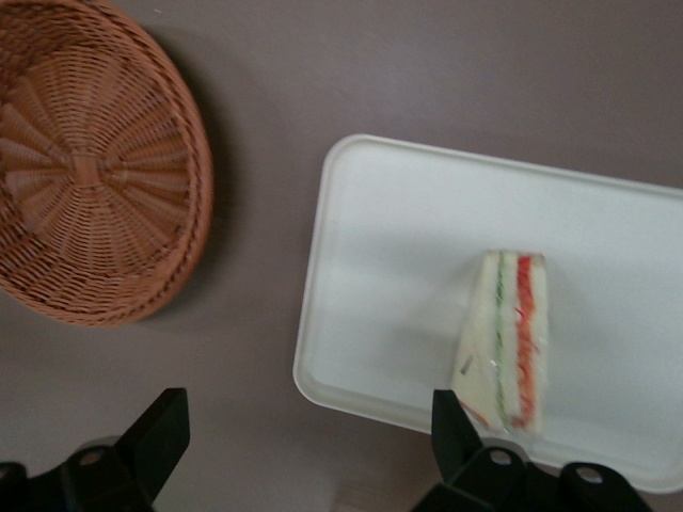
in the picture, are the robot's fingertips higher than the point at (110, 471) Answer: Yes.
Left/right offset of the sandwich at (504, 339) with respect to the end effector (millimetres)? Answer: Right 156 millimetres.
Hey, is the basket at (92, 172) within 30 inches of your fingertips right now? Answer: Yes.
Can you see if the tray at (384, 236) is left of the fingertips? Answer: No.
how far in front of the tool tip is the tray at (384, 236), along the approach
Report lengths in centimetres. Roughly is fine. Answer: Approx. 22 centimetres.
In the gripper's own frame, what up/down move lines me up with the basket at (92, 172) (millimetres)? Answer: Up 98 millimetres.
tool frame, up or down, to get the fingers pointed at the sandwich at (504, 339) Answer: Down.
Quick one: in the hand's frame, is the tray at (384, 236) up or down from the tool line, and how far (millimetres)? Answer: Up 39 millimetres.
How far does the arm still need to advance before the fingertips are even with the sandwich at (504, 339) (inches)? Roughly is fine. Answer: Approx. 8 inches.
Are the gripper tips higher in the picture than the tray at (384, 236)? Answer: No.
